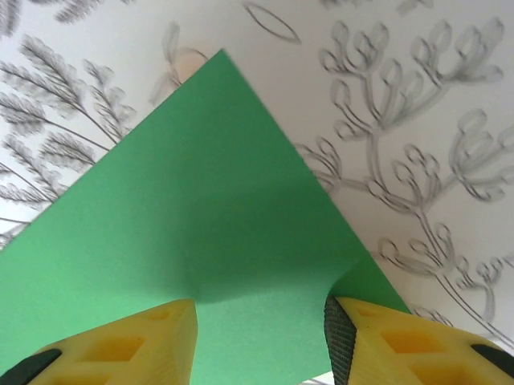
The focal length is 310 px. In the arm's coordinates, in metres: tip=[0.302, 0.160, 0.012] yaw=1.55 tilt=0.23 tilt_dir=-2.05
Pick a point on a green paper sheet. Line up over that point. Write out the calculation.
Green paper sheet: at (204, 208)
Where the gripper would land: (265, 304)
Offset right in the picture: about -0.017 m
Offset up in the picture: about 0.031 m
Picture right, in the arm's axes = (cos(yaw), sin(yaw)) = (cos(1.55), sin(1.55)) = (0.021, 1.000)
Picture up, in the arm's axes = (-sin(yaw), cos(yaw)) = (-1.000, 0.021)
Move = offset right * picture right + offset up * picture up = -0.017 * (0.021, 1.000) + 0.031 * (-1.000, 0.021) = (-0.031, -0.016) m
New position = tip + move = (0.302, 0.160) + (-0.031, -0.016) = (0.271, 0.144) m
Distance to move = sqrt((-0.031)^2 + (-0.016)^2) = 0.035 m
Lined up before the move (within 0.02 m)? 0.035 >= 0.02, so no
